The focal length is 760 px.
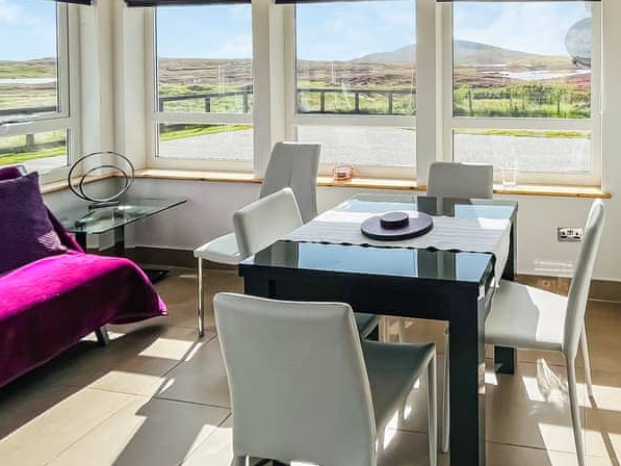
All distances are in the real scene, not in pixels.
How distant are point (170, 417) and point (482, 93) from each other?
2902 millimetres

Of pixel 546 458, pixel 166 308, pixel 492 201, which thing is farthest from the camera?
pixel 166 308

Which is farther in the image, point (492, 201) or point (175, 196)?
point (175, 196)

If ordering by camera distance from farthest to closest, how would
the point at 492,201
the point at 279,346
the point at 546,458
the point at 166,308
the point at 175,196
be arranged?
the point at 175,196 → the point at 166,308 → the point at 492,201 → the point at 546,458 → the point at 279,346

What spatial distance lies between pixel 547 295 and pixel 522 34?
224 cm

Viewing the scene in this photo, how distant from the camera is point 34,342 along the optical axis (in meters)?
3.41

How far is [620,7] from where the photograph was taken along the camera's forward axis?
4348 mm

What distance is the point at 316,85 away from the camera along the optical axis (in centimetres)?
525

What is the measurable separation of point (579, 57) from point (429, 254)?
8.78 feet

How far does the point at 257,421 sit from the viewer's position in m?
2.10

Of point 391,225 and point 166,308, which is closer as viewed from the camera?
point 391,225

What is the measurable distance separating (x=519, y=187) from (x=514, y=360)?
1524 millimetres

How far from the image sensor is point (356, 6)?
16.5 ft

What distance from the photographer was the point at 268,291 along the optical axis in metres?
2.50

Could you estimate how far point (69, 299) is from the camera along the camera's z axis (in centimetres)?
361

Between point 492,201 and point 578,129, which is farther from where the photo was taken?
point 578,129

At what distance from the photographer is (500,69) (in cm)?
481

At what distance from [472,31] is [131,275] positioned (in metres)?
2.63

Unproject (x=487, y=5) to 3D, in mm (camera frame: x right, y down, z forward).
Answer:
(1133, -1456, 4759)

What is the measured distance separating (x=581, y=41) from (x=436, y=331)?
2069mm

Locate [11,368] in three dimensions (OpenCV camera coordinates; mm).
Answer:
(-1261, 572, 3288)

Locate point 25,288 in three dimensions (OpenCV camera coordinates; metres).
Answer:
(-1.29, 0.25, 3.51)

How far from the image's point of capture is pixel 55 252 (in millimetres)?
4091
